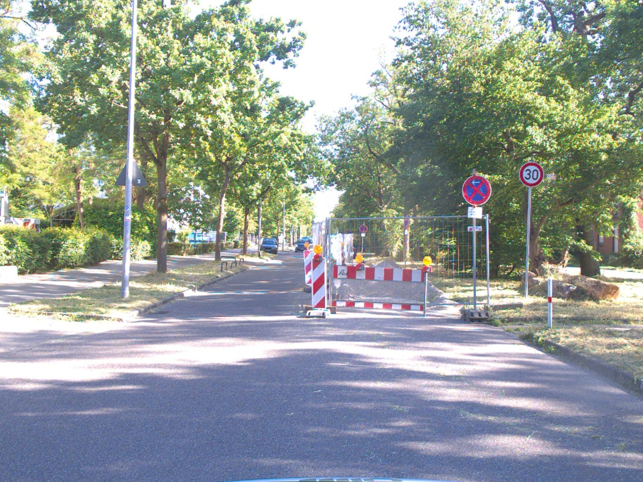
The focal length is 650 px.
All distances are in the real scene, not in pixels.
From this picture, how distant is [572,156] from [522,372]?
16068mm

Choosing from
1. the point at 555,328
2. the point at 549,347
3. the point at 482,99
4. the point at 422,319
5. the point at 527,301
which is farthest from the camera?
the point at 482,99

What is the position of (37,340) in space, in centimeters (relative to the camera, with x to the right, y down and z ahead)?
(-461, 154, 1050)

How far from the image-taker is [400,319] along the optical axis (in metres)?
13.3

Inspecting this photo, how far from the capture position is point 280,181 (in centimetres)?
5486

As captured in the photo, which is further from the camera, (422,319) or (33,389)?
(422,319)

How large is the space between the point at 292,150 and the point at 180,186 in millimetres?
9375

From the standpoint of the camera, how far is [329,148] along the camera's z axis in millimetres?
52987

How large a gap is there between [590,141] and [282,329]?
15.1m

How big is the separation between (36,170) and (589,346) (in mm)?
59209

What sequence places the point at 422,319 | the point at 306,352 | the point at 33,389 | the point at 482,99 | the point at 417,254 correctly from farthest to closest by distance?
the point at 417,254
the point at 482,99
the point at 422,319
the point at 306,352
the point at 33,389

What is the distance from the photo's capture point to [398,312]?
565 inches

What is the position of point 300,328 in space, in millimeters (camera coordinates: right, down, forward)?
(-370, 1499, 11686)

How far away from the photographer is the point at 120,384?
708cm

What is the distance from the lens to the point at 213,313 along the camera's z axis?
14307mm

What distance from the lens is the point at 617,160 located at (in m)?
20.6

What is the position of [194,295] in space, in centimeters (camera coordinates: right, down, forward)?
(-379, 154, 1936)

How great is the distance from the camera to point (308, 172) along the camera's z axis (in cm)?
4862

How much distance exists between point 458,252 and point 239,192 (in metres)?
22.9

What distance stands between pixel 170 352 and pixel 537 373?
4889 millimetres

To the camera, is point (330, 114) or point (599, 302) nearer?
point (599, 302)

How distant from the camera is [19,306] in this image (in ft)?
44.4

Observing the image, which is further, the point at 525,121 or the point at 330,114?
the point at 330,114
